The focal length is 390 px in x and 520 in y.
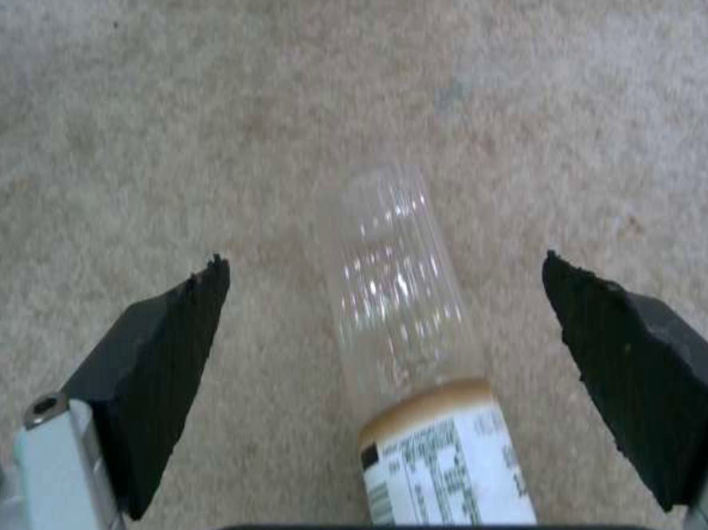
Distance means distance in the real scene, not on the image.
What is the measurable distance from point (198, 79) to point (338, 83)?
8.9cm

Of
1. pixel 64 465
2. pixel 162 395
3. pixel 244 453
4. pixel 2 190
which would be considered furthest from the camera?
pixel 2 190

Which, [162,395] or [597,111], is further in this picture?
[597,111]

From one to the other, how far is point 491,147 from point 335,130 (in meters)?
0.093

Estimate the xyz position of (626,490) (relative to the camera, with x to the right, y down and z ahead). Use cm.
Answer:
(11.4, 7.1, 15.8)

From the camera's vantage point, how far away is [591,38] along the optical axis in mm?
262

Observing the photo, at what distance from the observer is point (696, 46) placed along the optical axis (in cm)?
25.8

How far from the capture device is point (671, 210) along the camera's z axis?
21.0 centimetres

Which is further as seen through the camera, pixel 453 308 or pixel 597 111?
pixel 597 111

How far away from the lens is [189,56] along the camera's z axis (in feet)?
0.842

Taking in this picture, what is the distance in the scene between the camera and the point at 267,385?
6.92 inches

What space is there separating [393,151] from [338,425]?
12.1 centimetres

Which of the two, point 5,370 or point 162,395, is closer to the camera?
point 162,395

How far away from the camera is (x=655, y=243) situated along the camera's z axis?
203 mm

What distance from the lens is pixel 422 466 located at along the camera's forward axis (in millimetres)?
121

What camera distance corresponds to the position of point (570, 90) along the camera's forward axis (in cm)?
24.5

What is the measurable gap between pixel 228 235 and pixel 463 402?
0.449ft

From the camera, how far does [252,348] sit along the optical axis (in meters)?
0.182

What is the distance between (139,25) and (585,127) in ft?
0.971

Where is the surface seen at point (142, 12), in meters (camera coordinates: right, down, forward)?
(-0.148, -0.133, 0.273)

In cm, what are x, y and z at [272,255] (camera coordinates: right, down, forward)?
(-4.2, -0.3, 20.1)

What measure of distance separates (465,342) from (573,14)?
21.4 cm

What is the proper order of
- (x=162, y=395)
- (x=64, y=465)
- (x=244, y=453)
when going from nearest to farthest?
(x=64, y=465)
(x=162, y=395)
(x=244, y=453)
